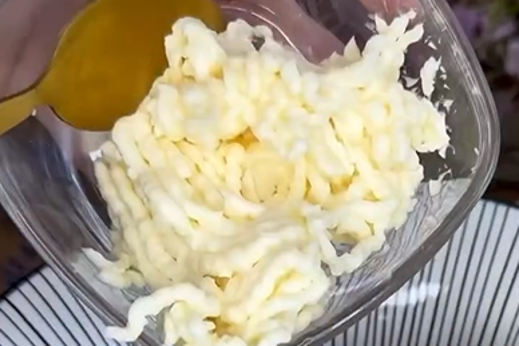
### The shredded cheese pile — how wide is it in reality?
2.3 inches

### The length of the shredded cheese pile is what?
3.6 inches

